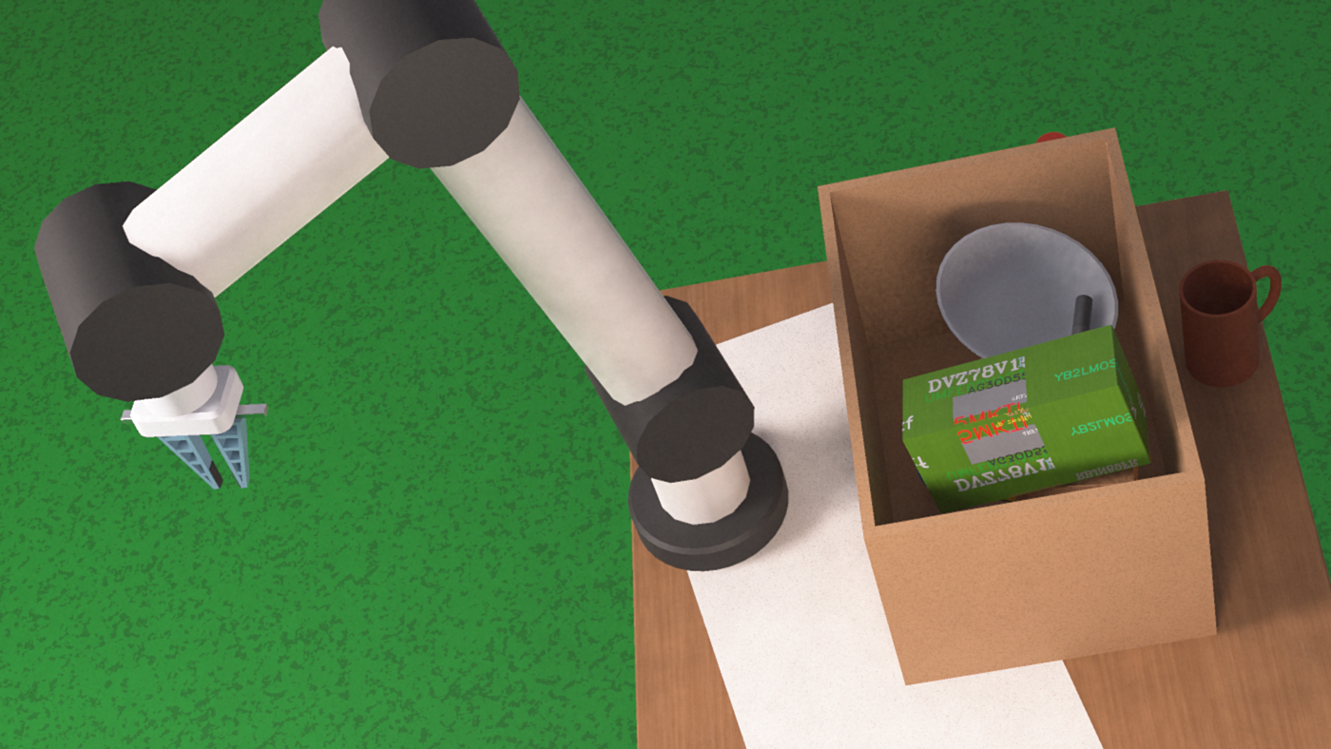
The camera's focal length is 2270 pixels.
**How far are the mug at (x=1224, y=319) and the box at (x=1025, y=420) from each other? Tell me briefly.**
I get 0.31 m.

**I'd like the distance from the camera to the spot at (x=804, y=259). Tell me briefly.**
Estimated at 3.51 m.

**Distance of the bowl at (x=1020, y=287) from the lens? Tell me briefly.**
About 1.96 m.

**What's the distance to the battery at (x=1082, y=314) from the camera position? Tell me briefly.**
Its depth is about 1.92 m.

**Estimate, in the real 3D scene, the distance from the battery at (x=1082, y=314) to the bowl at (x=1020, y=287). Tell me briefly.**
0.07 m or so.

**Distance from the spot at (x=706, y=544) to the spot at (x=621, y=698)? Tell me briefly.**
About 1.12 m, straight-line.

